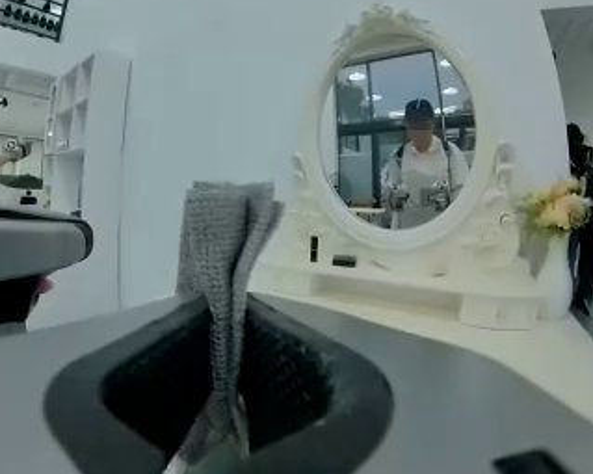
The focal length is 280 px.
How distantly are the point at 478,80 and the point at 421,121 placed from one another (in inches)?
7.81

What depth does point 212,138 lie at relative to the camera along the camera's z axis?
1.09m

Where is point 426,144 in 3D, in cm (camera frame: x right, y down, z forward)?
(39.0, -25.1, 78.2)

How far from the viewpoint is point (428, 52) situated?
2.318 ft

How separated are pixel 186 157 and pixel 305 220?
0.66m

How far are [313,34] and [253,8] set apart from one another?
0.35 m

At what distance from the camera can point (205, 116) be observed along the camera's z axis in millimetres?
1091

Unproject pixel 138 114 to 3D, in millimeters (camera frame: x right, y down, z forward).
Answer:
(-906, -679, 1330)

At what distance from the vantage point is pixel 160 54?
119.2cm

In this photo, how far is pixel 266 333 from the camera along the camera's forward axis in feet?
0.32

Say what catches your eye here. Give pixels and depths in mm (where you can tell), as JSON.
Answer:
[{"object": "oval mirror", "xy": [404, 131]}, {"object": "grey knitted cloth", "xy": [229, 235], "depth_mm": 104}]

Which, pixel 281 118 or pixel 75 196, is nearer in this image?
pixel 281 118

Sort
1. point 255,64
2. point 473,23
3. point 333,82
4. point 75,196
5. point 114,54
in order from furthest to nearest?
point 75,196 → point 114,54 → point 255,64 → point 333,82 → point 473,23

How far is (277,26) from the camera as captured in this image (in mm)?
869

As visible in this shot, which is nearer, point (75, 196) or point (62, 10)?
point (75, 196)

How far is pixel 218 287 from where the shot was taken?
10.4 centimetres

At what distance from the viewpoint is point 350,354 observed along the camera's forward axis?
7.9 cm

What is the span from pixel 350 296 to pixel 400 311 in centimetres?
13.7
